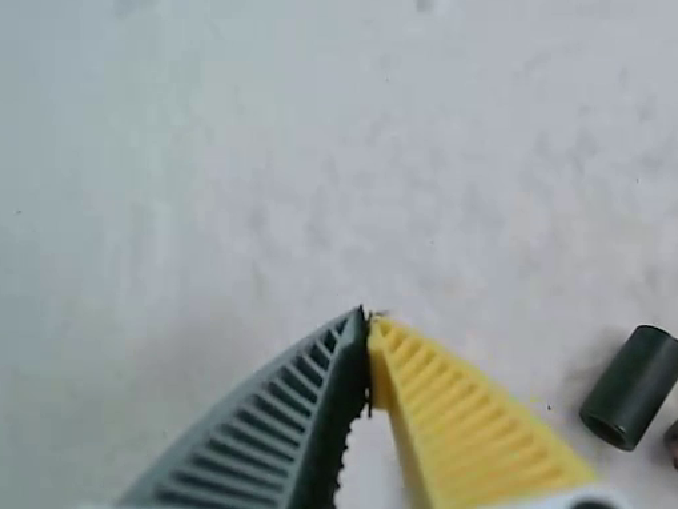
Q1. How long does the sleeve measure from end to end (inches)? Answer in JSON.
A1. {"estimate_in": 1.5}

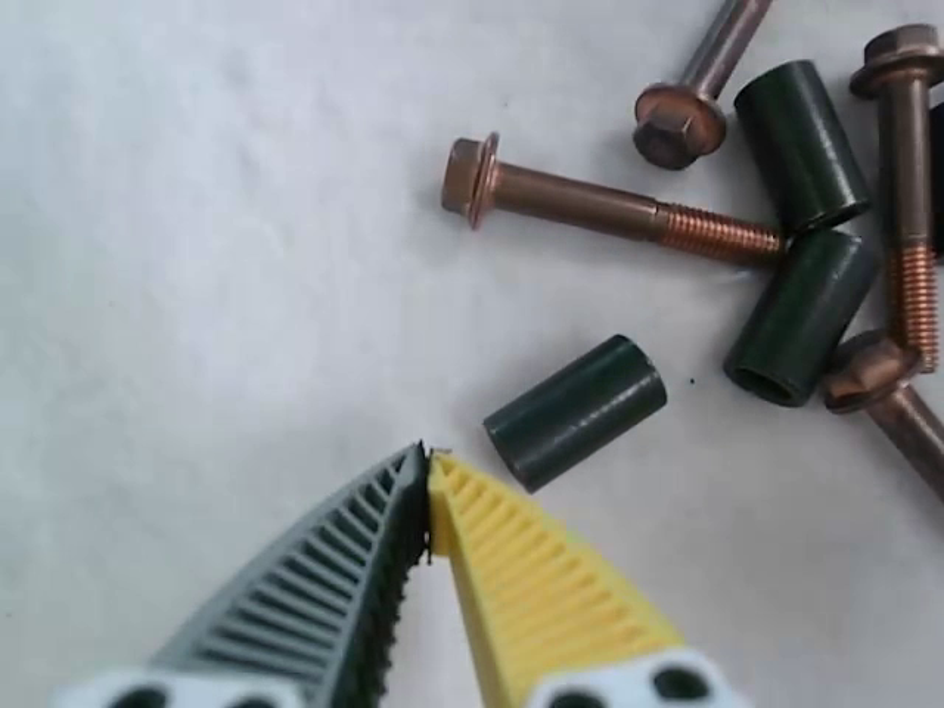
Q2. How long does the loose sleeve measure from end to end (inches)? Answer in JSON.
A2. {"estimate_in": 1.4}

